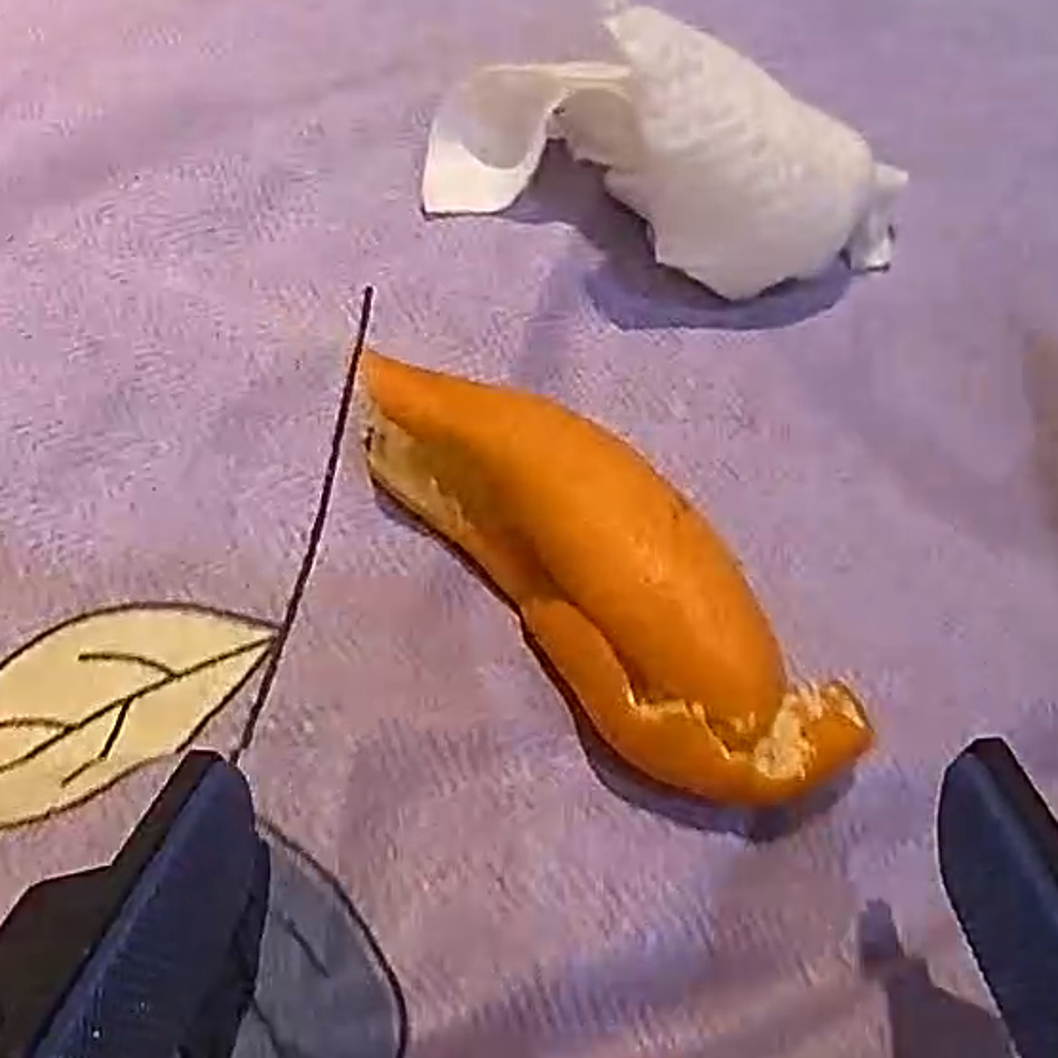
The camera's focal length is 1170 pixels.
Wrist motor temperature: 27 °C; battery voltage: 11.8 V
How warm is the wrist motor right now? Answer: The wrist motor is at 27 °C.
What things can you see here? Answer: I can see a piece of orange peel, a crumpled white tissue, a soft purple cloth with a leaf pattern, and two dark gripper jaws.
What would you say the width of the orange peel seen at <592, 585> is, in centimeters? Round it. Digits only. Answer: 3
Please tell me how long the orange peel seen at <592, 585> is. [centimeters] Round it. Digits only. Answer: 7
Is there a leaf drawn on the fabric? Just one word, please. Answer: Yes
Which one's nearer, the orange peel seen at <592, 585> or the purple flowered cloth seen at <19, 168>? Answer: orange peel
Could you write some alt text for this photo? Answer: A robot gripper's view of fruit peel and a crumpled tissue lying on a fuzzy purple cloth.
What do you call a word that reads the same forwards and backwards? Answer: A word that reads the same in both directions is called a palindrome.
